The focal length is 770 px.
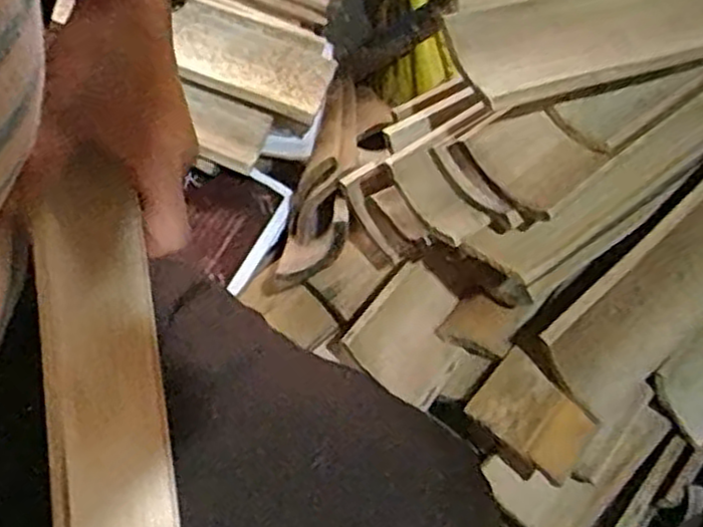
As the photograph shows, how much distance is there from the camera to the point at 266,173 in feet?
2.145

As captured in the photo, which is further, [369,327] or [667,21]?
[369,327]

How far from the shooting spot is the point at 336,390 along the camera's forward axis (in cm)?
46.1

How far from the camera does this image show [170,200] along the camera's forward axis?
36.3 cm

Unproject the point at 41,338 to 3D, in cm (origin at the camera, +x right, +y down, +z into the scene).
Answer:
(-12.7, 3.1, 30.3)

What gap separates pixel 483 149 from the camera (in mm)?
468

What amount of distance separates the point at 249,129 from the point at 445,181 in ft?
0.703

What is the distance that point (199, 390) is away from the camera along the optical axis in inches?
15.86

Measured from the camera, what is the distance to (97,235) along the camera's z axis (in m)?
0.340

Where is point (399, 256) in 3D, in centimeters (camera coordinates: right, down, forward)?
(3.3, -0.5, 55.2)

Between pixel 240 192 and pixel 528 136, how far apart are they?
250mm

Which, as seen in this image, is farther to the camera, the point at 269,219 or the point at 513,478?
the point at 269,219

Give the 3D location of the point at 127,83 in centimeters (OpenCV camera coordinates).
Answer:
(-10.4, -8.4, 34.8)

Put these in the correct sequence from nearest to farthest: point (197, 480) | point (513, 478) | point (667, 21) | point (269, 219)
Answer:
1. point (197, 480)
2. point (667, 21)
3. point (513, 478)
4. point (269, 219)

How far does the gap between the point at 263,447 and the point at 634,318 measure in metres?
0.251

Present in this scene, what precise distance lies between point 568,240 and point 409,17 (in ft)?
1.905

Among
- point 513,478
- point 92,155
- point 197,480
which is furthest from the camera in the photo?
point 513,478

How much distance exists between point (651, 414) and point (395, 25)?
629 mm

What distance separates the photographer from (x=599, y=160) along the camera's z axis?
0.456 metres

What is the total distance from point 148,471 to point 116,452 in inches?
0.71

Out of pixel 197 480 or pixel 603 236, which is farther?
pixel 603 236

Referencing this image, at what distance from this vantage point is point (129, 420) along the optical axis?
32.2 centimetres

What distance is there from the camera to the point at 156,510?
1.051ft
